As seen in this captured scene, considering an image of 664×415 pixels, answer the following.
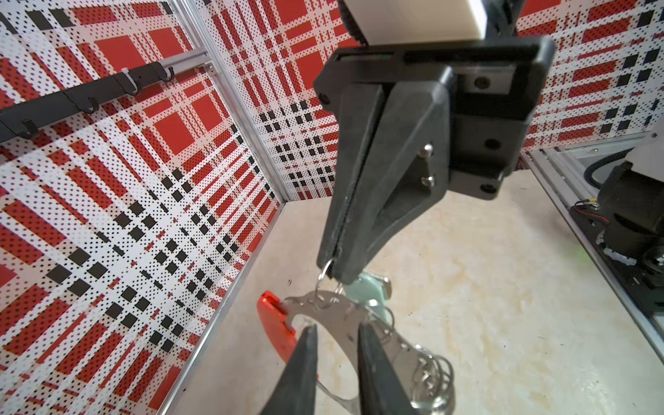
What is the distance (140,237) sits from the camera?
1.498 ft

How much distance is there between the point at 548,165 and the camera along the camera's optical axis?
0.552 m

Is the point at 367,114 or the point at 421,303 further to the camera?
the point at 421,303

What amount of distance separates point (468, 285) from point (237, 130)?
69.8 cm

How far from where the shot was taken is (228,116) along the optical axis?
0.679m

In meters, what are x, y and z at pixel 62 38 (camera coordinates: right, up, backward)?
(-0.429, 0.243, -0.365)

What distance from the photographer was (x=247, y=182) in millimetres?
733

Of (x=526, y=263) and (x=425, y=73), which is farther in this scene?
(x=526, y=263)

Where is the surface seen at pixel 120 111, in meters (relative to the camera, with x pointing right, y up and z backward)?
(-0.403, 0.162, -0.434)

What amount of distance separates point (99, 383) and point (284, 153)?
621 mm

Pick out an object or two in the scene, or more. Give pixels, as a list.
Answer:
- grey metal hoop (339, 309)
- red plastic segment (277, 329)

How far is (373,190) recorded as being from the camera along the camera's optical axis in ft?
0.305

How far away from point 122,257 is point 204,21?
1.769 feet

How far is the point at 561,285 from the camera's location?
370mm

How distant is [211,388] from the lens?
430mm

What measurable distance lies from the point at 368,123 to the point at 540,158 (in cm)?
69.2

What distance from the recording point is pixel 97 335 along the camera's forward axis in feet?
1.281

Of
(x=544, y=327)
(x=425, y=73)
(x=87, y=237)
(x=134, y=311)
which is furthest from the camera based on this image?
(x=134, y=311)
